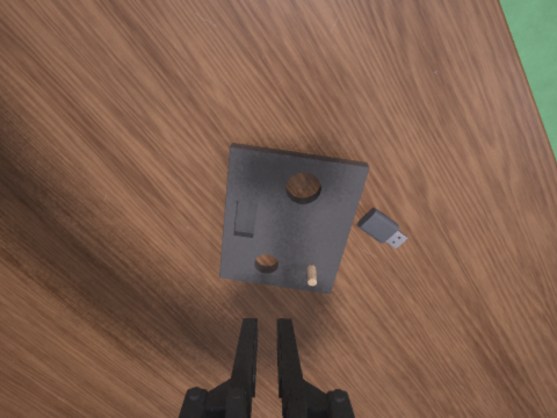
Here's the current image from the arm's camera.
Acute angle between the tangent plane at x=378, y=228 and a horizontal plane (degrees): 0
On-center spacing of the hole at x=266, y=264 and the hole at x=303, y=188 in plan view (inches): 3
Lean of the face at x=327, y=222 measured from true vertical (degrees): 90
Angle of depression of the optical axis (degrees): 60
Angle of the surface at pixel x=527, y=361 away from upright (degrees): 90
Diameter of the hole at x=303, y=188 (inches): 1
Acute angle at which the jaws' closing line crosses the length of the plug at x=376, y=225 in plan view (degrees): 36
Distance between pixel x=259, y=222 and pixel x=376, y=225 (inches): 3
